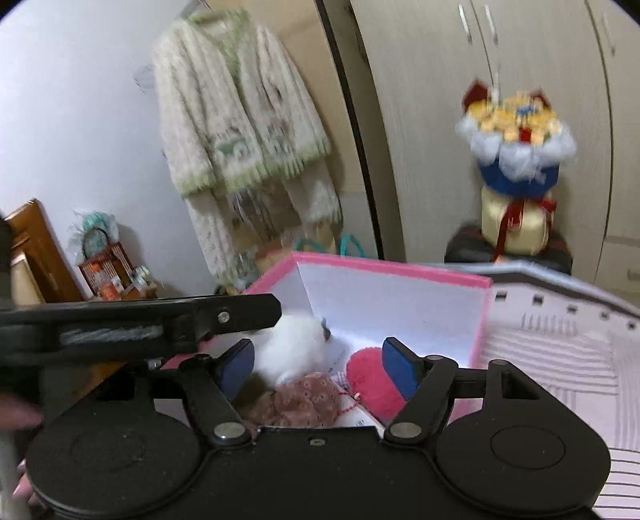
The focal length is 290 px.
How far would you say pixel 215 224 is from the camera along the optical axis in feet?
3.03

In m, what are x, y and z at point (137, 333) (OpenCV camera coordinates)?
(-0.061, 0.019, 0.088)

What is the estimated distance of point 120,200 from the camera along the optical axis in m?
1.12

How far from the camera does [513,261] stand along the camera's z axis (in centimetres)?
58.9

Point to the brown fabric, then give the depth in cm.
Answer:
[304,399], 20.5 cm

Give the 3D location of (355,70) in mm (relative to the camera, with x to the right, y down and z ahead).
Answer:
(149, -770, 903)

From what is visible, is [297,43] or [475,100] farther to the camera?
[297,43]

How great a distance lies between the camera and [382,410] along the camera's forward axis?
194 mm

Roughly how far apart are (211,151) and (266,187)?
1.756ft

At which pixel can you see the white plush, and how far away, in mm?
[293, 343], 257 mm

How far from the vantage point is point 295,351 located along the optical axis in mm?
250

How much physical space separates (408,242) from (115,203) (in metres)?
1.25

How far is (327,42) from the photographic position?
80.8cm

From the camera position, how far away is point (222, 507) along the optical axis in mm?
36

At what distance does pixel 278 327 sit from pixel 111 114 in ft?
4.43

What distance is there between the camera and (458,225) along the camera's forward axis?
85.7cm

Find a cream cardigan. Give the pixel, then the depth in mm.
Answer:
[240, 112], 801 mm

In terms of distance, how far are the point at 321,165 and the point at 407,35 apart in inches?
23.92

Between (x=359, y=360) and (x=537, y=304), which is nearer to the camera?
(x=359, y=360)

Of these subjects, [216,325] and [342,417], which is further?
[342,417]
